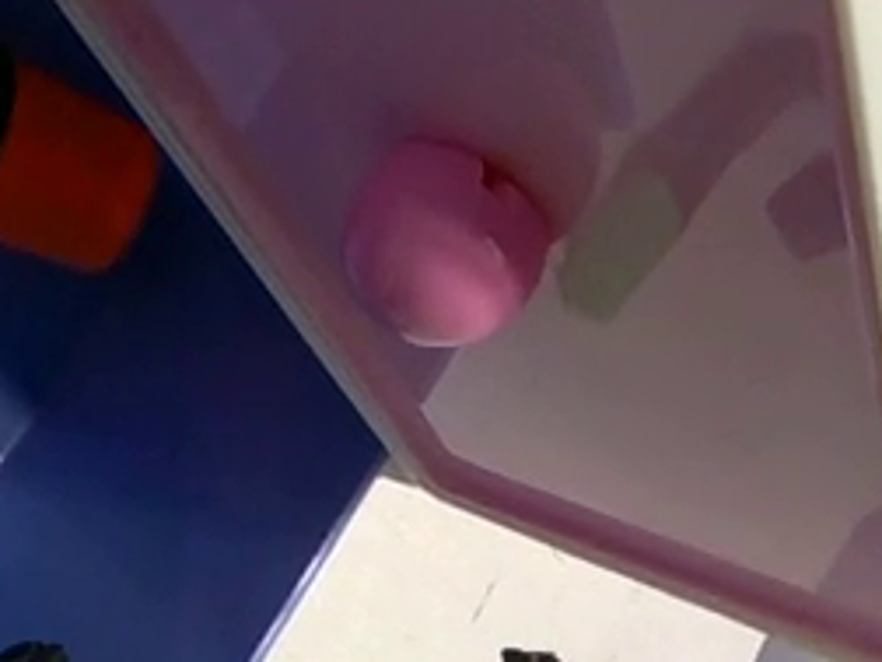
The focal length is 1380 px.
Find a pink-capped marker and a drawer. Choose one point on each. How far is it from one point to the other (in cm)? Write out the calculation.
Pink-capped marker: at (449, 243), depth ≈ 12.1 cm
Drawer: at (848, 5), depth ≈ 8.1 cm
Offset across the image ≈ 2.1 cm
Depth offset = 12.1 - 8.1 = 4.0 cm
Total distance = √(offset across the image² + depth offset²) = √(2.1² + 4.0²) = 4.5 cm
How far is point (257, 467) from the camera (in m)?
0.22
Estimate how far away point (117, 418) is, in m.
0.24
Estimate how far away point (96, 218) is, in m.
0.22
